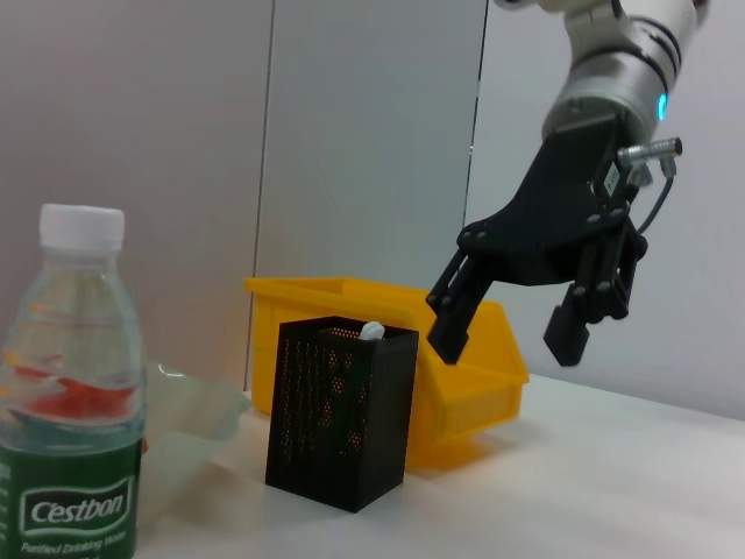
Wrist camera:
What's the overall length of the pen holder? Give it in cm. Return JSON. Answer: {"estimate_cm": 13.5}
Before I do anything, I need to know how wide the pen holder is. Give it in cm. Return JSON. Answer: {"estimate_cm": 9.6}
Estimate the distance between the camera and the bottle. Give it in cm. Return JSON. Answer: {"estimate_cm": 28.5}
Give the depth of the pen holder relative to the camera. Give it in cm. Return JSON. Answer: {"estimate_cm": 45.0}
